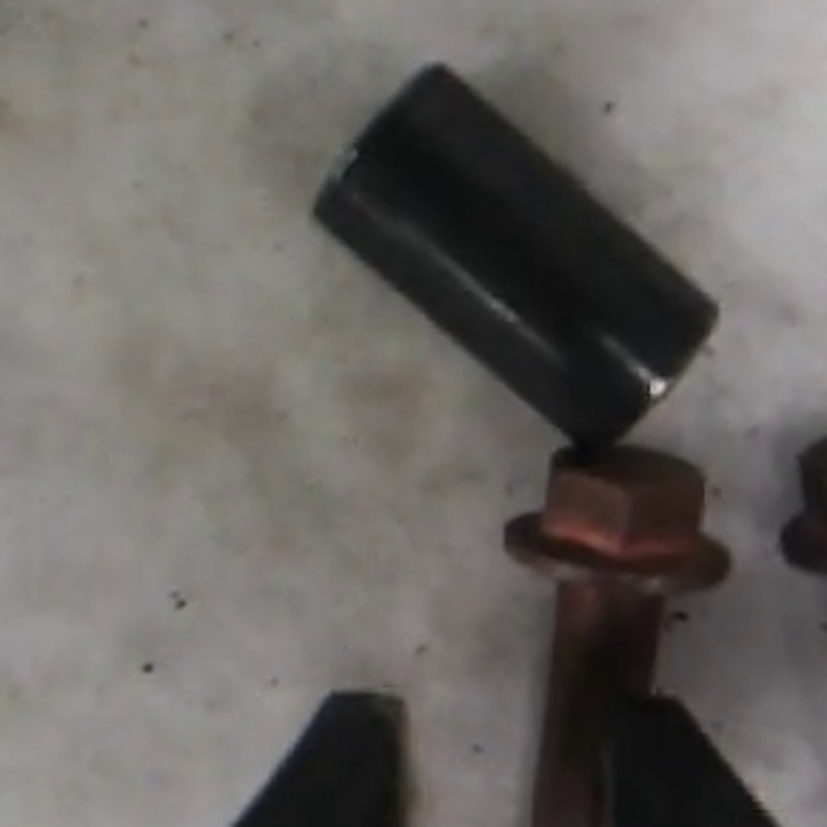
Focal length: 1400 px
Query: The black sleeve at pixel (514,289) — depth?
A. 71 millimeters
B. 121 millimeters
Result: B
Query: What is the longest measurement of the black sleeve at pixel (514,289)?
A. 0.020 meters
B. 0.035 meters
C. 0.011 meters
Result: B
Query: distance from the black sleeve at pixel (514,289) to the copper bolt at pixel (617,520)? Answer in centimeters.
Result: 2.2 centimeters
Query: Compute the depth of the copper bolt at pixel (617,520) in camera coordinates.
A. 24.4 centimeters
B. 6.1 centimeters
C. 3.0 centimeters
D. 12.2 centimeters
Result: D
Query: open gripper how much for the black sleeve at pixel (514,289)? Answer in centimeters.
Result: 1.8 centimeters
